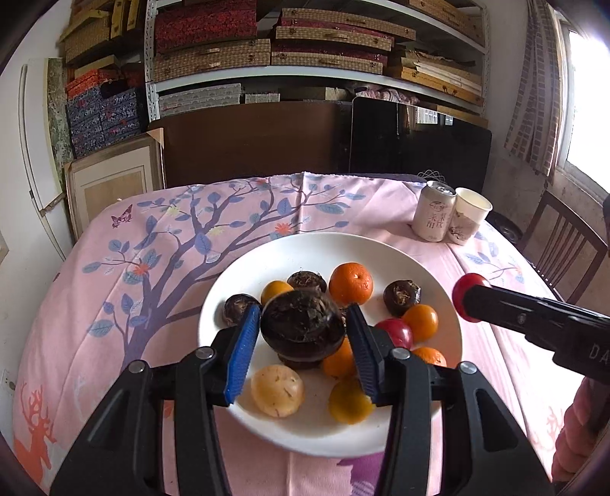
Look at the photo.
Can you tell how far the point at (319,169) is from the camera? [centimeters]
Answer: 107.4 centimeters
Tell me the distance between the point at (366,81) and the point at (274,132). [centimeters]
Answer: 53.3 centimeters
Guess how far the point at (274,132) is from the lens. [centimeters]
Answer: 94.5 centimeters
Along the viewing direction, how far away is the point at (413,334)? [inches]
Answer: 7.6 inches
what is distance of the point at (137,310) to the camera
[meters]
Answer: 0.229 meters
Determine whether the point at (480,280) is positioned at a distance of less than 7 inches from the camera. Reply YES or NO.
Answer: YES
